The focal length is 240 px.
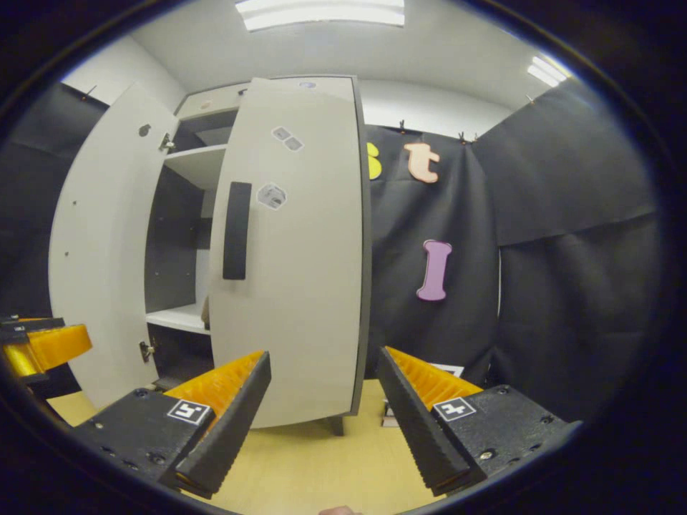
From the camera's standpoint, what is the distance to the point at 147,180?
0.354 metres

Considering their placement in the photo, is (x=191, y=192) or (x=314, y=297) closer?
(x=314, y=297)

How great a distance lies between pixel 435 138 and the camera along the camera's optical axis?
41.06 inches

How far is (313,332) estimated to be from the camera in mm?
355

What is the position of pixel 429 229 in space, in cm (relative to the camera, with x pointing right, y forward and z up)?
(38.7, 97.2, 14.3)

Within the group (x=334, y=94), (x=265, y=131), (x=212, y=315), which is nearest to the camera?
(x=212, y=315)

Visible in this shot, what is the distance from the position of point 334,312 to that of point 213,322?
197 millimetres

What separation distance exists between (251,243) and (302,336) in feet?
0.612

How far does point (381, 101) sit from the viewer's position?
1.106 meters

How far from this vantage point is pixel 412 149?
40.28 inches

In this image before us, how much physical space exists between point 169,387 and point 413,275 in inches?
38.10

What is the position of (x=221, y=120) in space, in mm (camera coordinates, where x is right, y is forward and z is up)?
(-337, 482, 459)

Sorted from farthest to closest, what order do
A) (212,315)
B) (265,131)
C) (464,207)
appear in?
(464,207) > (265,131) > (212,315)

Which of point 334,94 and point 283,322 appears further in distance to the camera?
point 334,94

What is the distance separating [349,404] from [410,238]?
785 mm

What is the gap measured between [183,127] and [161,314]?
23.61 inches

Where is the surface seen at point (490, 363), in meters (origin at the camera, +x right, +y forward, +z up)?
(0.787, 0.891, -0.603)

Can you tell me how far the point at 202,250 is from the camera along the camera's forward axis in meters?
0.650

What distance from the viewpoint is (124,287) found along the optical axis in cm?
30.2

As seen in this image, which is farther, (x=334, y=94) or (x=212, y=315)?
(x=334, y=94)

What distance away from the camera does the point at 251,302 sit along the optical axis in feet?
1.054

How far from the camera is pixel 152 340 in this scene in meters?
0.372

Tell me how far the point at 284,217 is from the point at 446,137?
3.947 ft
